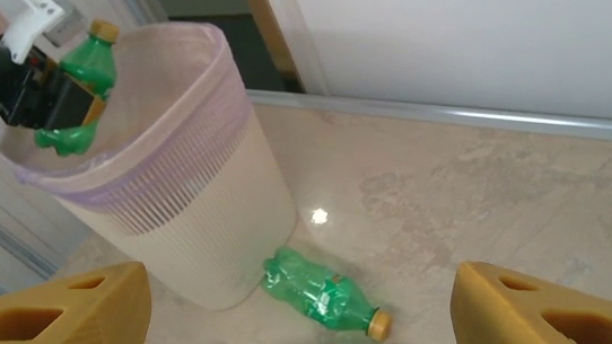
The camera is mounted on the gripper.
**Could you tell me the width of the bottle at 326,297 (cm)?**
5.5 cm

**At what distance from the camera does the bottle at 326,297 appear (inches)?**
19.6 in

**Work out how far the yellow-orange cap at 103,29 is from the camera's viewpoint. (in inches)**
19.3 in

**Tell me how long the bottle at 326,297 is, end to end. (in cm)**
16.2 cm

